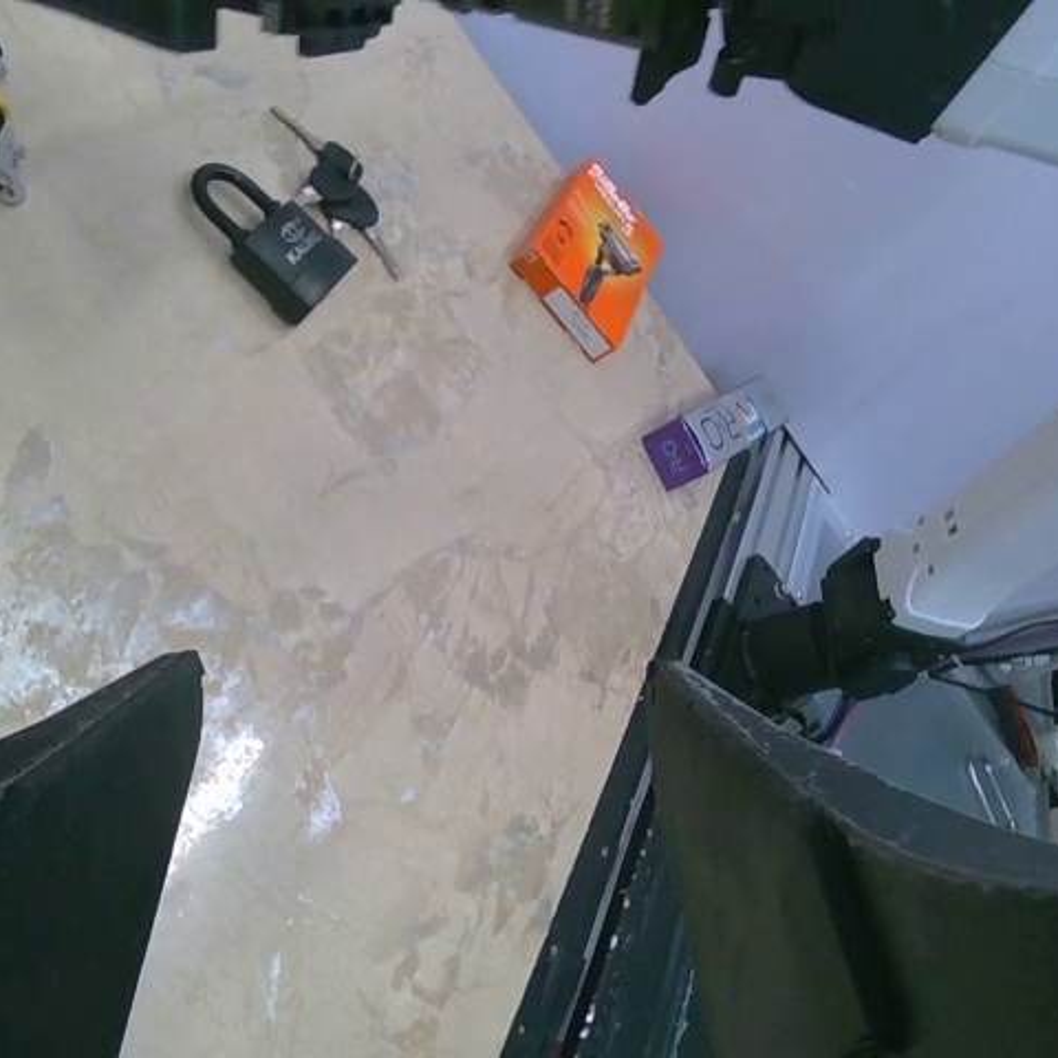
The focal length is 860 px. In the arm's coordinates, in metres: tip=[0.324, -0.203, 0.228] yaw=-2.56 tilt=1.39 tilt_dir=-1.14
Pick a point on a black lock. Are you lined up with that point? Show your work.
Black lock: pixel (289, 258)
Where the gripper would land, going straight down: (43, 835)
Error right in the picture ≈ 0.050 m
Error up in the picture ≈ 0.280 m
Picture right, in the arm's axes = (cos(yaw), sin(yaw)) = (cos(-2.56), sin(-2.56)) = (-0.836, -0.549)
Picture up, in the arm's axes = (-sin(yaw), cos(yaw)) = (0.549, -0.836)
Move = error right × picture right + error up × picture up = 0.050 × (-0.836, -0.549) + 0.280 × (0.549, -0.836) = (0.112, -0.262) m
New position = tip + move = (0.324, -0.203) + (0.112, -0.262) = (0.436, -0.465) m
Length of the move = √(0.112² + (-0.262)²) = 0.285 m
Lined up (within 0.02 m)? 0.285 ≥ 0.02, so no
